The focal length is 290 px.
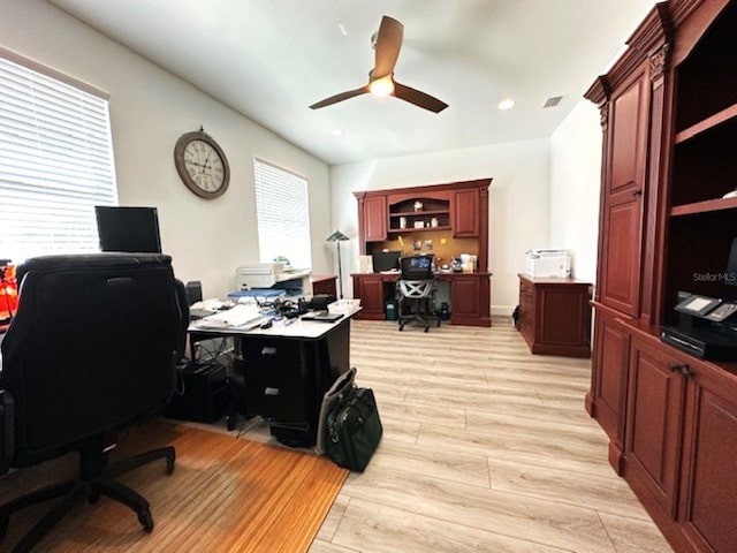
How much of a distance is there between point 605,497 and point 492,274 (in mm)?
3378

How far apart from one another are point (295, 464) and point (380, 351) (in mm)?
1847

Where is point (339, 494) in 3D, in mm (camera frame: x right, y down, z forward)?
(-147, 1096, 1441)

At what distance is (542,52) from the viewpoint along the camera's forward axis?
2.40 m

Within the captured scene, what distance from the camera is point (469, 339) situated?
12.4ft

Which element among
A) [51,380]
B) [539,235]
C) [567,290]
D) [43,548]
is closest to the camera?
[51,380]

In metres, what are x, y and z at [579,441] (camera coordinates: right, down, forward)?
(1.30, 1.01, 1.76)

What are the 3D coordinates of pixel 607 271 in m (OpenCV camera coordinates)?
(1.48, -0.03, 1.78)

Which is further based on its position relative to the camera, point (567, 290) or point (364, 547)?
point (567, 290)

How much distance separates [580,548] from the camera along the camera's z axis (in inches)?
44.9

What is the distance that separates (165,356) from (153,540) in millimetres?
765

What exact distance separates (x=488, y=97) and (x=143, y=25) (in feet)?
10.2

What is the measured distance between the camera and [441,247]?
16.6ft

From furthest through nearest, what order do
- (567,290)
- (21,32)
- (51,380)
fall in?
(567,290)
(21,32)
(51,380)

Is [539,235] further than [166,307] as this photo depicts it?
Yes

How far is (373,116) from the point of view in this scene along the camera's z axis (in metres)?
3.52

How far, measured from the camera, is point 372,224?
16.5 feet

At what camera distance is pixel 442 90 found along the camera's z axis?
9.72ft

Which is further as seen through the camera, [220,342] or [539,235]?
[539,235]

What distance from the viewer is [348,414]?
5.35 feet

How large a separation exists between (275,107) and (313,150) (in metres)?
1.48

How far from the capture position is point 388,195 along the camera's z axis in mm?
4906

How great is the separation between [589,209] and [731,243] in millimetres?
2067
